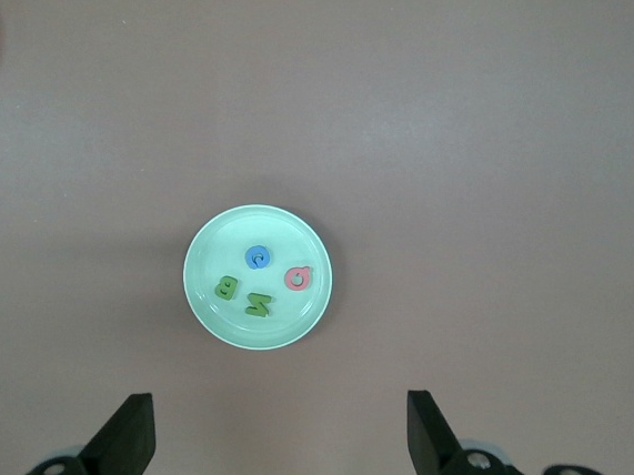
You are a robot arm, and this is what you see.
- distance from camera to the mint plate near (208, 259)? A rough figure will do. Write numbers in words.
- fifty-nine centimetres
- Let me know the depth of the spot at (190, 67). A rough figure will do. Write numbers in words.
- fifty-six centimetres
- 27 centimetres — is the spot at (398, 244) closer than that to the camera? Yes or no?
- no
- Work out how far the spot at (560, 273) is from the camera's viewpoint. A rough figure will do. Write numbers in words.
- fifty-nine centimetres
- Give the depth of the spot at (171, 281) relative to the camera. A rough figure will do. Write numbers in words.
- sixty centimetres
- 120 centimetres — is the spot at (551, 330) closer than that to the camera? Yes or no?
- yes
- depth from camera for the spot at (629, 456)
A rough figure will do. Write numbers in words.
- sixty-two centimetres
